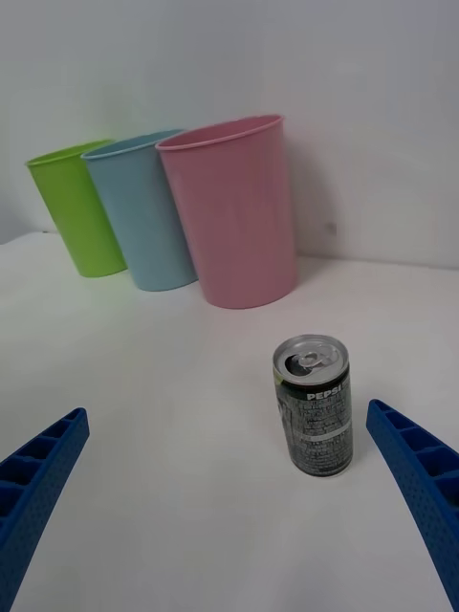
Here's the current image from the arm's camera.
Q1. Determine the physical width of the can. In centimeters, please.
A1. 5.1 cm

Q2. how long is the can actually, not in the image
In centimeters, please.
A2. It's 11.1 cm long.

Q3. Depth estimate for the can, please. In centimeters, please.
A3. 24.8 cm, roughly.

